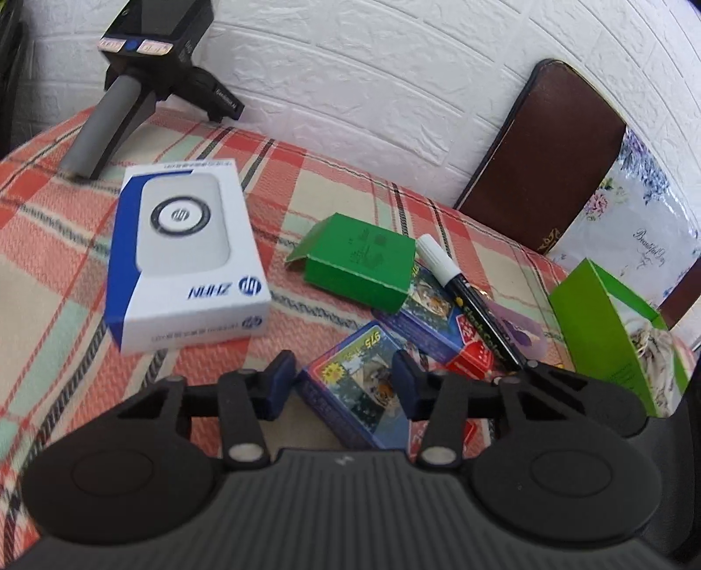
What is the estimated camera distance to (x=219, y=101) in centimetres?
25.7

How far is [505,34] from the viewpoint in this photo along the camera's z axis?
245mm

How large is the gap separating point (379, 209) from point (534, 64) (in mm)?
262

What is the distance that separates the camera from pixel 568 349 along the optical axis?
0.870 ft

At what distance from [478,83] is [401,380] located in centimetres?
33.8

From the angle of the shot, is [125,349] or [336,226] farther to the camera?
[336,226]

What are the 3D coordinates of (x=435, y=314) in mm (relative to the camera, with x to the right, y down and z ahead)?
(60, 20, 202)

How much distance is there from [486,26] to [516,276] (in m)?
0.282

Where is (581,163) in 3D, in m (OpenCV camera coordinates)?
(0.311, -0.155, 0.318)

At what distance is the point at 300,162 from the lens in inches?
11.99

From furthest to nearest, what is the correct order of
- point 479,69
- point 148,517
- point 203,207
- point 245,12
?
point 479,69 > point 245,12 > point 203,207 > point 148,517

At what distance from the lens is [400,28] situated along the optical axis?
0.258 metres

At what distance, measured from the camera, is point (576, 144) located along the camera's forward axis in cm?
30.3

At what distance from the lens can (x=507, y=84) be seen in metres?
0.286

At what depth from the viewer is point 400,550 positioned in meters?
0.037

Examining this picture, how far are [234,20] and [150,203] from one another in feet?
0.855

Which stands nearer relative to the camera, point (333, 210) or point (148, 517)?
point (148, 517)

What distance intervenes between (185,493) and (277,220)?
0.199 meters

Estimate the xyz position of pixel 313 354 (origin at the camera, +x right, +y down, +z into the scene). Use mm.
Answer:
(-14, 37, 162)

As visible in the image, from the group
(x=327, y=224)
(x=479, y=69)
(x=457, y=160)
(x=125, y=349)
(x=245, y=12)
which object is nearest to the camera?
(x=125, y=349)

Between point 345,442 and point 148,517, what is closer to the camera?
point 148,517

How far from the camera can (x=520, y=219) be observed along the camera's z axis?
0.387 metres

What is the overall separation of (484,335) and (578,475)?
6.45 inches
